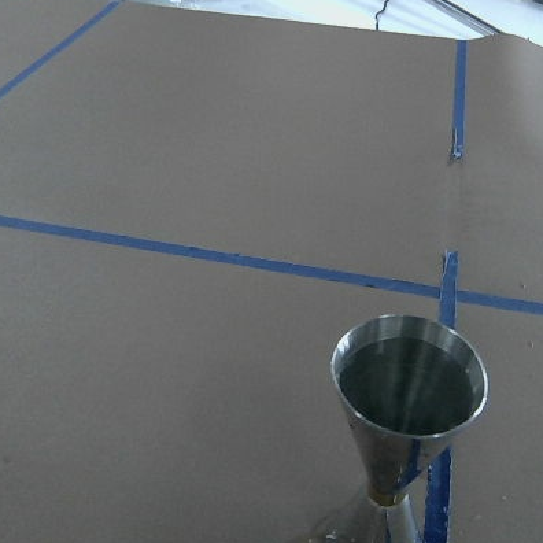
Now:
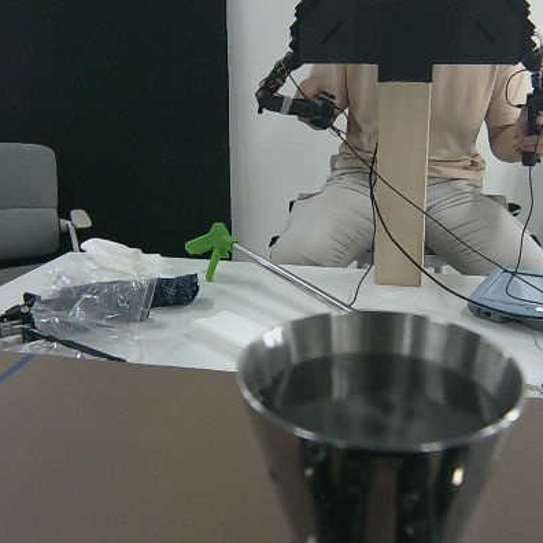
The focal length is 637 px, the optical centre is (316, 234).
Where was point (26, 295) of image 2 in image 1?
out of view
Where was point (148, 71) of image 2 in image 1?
out of view
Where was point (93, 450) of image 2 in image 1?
[206, 79]
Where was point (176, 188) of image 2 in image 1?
out of view
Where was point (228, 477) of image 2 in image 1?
[337, 103]
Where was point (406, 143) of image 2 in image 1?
out of view
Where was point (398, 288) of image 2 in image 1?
out of view
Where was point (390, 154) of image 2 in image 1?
out of view
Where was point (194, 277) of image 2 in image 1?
out of view
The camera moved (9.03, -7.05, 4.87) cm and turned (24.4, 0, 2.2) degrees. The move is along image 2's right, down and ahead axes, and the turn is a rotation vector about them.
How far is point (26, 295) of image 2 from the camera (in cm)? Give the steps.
In image 1: out of view, so can't triangulate
Depth by eye: about 106.2 cm
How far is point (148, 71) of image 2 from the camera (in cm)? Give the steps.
In image 1: out of view, so can't triangulate
Depth by eye: about 245.3 cm
